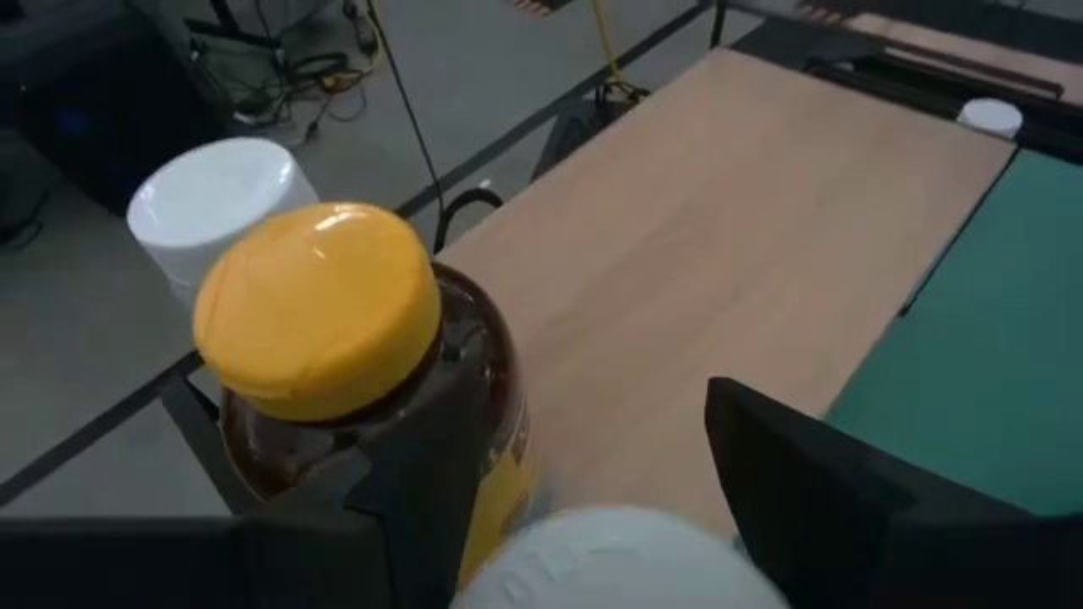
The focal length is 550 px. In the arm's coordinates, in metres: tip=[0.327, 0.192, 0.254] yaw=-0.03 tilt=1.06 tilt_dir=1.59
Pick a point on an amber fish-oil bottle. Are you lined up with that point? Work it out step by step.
Amber fish-oil bottle: pixel (366, 381)
Spot straight below the gripper: (603, 565)
Gap right in the image ≈ -0.042 m
Gap up in the image ≈ -0.001 m
Image right, in the arm's axes = (cos(yaw), sin(yaw)) = (cos(-0.03), sin(-0.03)) = (1.000, -0.030)
Image up, in the arm's axes = (-sin(yaw), cos(yaw)) = (0.030, 1.000)
Move = gap right × image right + gap up × image up = -0.042 × (1.000, -0.030) + (-0.001) × (0.030, 1.000) = (-0.042, 0.000) m
Target = tip + move = (0.327, 0.192) + (-0.042, 0.000) = (0.285, 0.192) m
Distance to move = √((-0.042)² + 0.000²) = 0.042 m
Lined up (within 0.02 m)? 0.042 ≥ 0.02, so no
